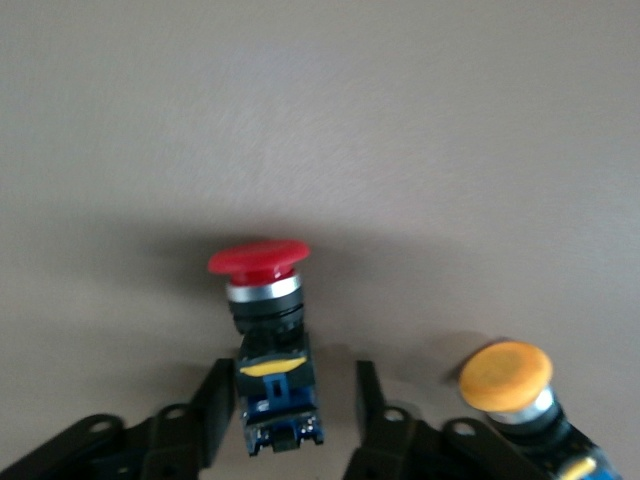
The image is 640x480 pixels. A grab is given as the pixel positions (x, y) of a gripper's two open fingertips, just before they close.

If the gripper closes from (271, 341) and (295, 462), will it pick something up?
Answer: No

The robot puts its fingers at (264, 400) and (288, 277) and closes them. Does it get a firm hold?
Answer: No

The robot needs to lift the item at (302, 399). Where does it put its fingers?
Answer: [[213, 342], [334, 329]]

